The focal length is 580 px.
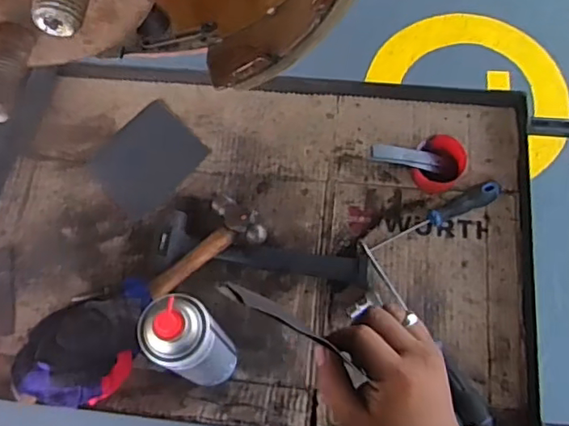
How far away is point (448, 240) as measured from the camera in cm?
72.6

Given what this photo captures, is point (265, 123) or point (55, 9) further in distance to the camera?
point (265, 123)

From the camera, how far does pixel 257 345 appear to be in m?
0.695

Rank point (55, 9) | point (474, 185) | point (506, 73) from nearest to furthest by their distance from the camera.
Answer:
point (55, 9) < point (474, 185) < point (506, 73)

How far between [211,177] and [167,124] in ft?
0.334

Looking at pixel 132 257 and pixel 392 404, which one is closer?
pixel 392 404

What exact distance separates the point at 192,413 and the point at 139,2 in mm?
561

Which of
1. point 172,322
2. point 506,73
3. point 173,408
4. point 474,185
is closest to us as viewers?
point 172,322

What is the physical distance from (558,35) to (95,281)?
1623 millimetres

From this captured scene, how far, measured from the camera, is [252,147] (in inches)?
30.92

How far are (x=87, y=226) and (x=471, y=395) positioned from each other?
524 mm

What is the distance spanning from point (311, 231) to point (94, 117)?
34.9cm

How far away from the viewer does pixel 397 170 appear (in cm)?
75.8

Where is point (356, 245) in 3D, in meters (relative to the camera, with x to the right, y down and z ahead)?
(0.092, 0.042, 0.730)

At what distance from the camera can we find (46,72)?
0.798 meters

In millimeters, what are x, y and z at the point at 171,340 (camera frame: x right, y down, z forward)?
(-99, 112, 504)

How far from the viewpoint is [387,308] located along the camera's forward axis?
0.433 m

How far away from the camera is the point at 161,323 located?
1.649 ft

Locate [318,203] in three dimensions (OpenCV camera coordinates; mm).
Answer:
(44, -12, 756)

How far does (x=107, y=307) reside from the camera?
0.671m

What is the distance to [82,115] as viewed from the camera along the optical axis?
0.815 meters

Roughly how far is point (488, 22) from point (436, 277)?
51.51 inches

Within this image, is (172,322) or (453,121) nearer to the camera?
(172,322)
